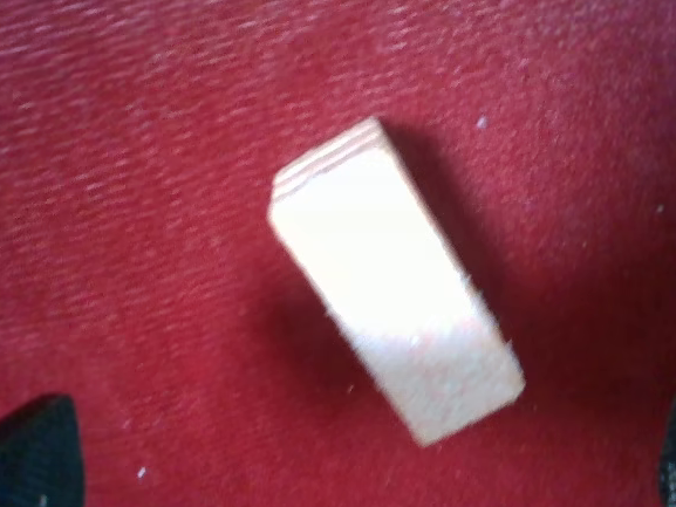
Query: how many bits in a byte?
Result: Eight bits
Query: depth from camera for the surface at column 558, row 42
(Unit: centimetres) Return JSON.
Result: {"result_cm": 16.2}
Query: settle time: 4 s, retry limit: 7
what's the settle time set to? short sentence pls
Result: The settle time is 4 s.
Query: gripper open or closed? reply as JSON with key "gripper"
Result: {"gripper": "open"}
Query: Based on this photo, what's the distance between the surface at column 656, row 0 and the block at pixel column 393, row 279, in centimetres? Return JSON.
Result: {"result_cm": 8.8}
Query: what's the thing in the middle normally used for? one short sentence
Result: A block like that is normally used for stacking or building.
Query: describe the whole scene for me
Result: A pale rectangular block, which looks like layered wood, lies at an angle on a red fabric-like surface with a few specks of lint. Bright light washes out much of its top face. Dark gripper tips show at the lower left and right edges.
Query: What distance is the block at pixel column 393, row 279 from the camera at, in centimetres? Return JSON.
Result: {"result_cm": 14.3}
